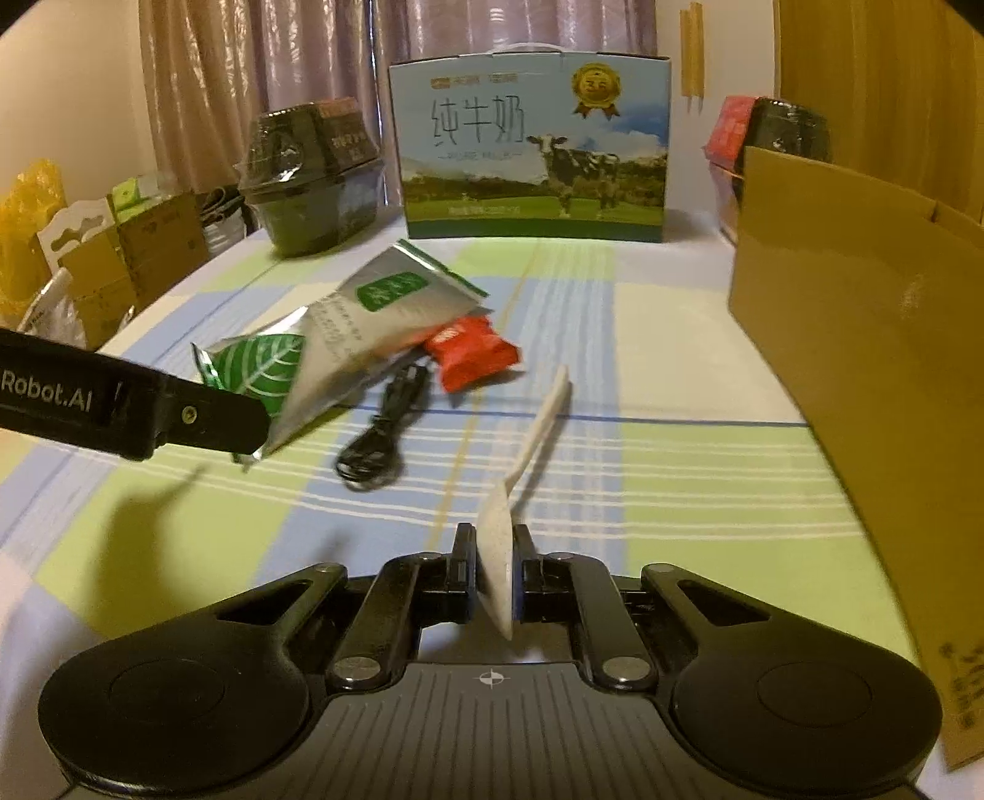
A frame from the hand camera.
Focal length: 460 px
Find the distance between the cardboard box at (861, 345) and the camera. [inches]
6.1 inches
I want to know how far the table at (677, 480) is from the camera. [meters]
0.192 meters
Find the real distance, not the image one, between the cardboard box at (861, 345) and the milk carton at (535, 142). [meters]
0.353 meters
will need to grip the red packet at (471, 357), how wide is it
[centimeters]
3.8 centimeters
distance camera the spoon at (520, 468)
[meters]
0.200 meters
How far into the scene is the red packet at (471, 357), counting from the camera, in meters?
0.246 meters
